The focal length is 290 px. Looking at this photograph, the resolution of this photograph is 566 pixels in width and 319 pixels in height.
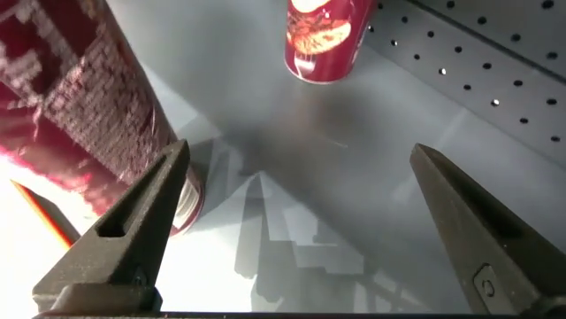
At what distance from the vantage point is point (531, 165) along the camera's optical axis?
23.1cm

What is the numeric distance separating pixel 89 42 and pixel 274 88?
0.19 metres

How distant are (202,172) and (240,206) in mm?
42

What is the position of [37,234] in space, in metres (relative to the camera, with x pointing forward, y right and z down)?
(0.204, -0.172, 0.052)

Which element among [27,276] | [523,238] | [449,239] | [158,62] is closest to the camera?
[523,238]

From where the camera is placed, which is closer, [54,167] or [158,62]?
[54,167]

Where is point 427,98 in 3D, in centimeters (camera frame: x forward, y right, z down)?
(26.0, 13.2, -5.6)

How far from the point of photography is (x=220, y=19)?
31.2 centimetres

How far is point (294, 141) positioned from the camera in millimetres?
240

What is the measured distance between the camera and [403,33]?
25.0cm

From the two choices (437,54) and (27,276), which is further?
(437,54)

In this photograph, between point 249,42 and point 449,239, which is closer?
point 449,239

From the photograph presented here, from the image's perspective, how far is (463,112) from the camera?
0.25m

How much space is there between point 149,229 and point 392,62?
0.27 meters

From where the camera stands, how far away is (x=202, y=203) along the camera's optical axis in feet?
0.69

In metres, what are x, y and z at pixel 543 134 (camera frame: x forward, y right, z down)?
(0.223, 0.204, -0.021)

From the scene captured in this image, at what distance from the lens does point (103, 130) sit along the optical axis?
9.6 cm

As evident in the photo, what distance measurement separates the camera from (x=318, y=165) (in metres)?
0.23

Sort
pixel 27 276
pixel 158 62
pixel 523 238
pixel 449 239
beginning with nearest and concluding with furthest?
pixel 523 238 < pixel 449 239 < pixel 27 276 < pixel 158 62

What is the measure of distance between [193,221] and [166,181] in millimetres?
117

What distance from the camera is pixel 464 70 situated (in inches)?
9.21

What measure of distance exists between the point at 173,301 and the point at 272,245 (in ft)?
0.23

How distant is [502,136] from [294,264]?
0.21 meters
